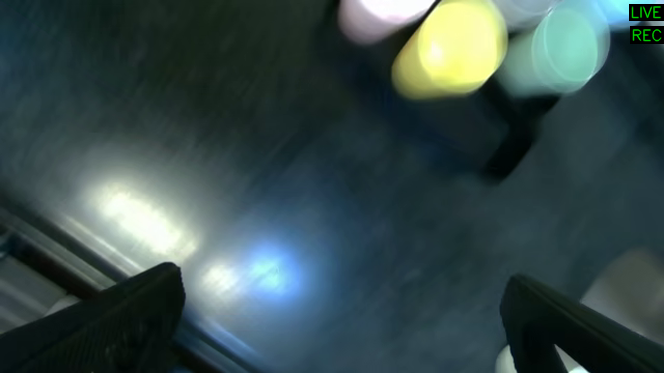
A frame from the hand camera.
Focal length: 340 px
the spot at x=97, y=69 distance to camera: 293 mm
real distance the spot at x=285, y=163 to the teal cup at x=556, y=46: 294 mm
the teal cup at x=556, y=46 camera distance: 331 mm
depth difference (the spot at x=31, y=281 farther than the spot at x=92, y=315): 220 mm
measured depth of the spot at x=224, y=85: 320 mm
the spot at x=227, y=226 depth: 327 mm
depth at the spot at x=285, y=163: 338 mm
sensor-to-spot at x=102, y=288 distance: 302 mm
